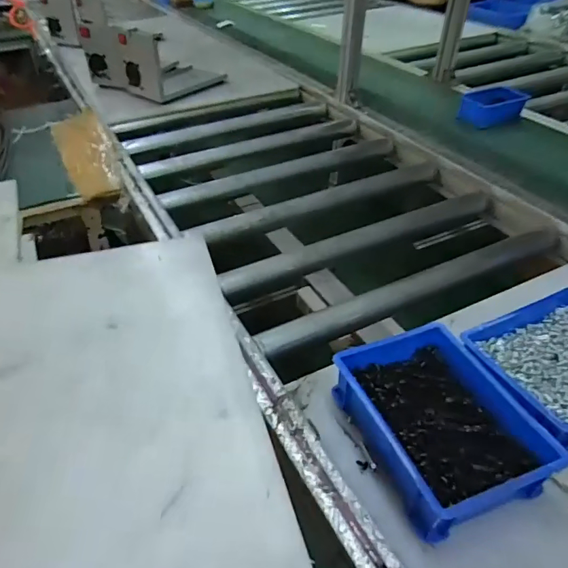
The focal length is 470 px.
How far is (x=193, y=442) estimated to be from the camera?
1.331 feet

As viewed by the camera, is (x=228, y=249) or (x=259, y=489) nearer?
(x=259, y=489)

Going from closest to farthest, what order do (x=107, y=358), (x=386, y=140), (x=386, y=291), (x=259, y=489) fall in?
(x=259, y=489) < (x=107, y=358) < (x=386, y=291) < (x=386, y=140)

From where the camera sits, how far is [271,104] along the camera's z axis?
136.0 centimetres

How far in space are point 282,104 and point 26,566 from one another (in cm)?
127.7

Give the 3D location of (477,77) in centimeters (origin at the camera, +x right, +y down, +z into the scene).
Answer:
(68.3, -73.3, 172.2)

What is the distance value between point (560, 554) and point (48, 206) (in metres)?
0.96

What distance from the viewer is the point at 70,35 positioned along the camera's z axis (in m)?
1.77

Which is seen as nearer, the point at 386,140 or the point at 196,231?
the point at 196,231

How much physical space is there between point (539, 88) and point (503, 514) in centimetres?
154.5

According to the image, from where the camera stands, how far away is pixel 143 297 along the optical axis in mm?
554

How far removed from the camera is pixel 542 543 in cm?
43.8

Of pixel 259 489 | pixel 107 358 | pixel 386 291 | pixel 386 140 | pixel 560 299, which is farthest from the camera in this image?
pixel 386 140

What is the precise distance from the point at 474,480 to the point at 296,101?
1.17m

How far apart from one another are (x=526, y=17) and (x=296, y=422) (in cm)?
190.1

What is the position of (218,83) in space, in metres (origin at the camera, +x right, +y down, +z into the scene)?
(-0.195, -0.590, 1.372)

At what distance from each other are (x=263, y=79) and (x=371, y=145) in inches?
22.78

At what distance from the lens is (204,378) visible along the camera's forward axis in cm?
45.9

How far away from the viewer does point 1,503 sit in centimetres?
37.0

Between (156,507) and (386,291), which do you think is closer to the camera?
(156,507)

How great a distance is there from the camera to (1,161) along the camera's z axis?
41.79 inches

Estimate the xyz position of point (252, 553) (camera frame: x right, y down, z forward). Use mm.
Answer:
(-23, 197, 335)

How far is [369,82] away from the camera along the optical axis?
134.6 cm
